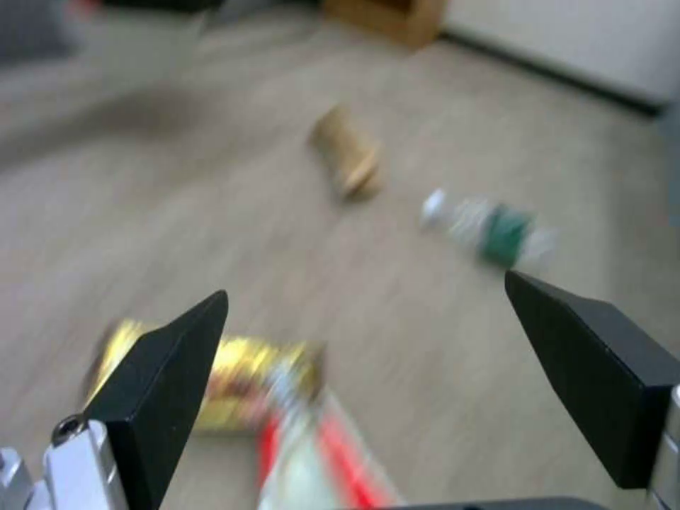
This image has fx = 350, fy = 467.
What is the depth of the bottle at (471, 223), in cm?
52.2
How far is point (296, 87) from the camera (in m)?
0.821
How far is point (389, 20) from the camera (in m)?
1.309
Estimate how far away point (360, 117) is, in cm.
76.3
